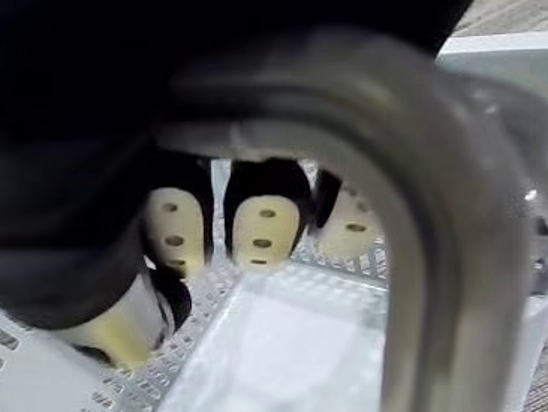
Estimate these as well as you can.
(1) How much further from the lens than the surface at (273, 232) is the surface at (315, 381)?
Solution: approximately 9.7 inches
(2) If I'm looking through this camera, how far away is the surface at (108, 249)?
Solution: approximately 2.8 inches
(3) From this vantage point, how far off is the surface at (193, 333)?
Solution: approximately 15.2 inches
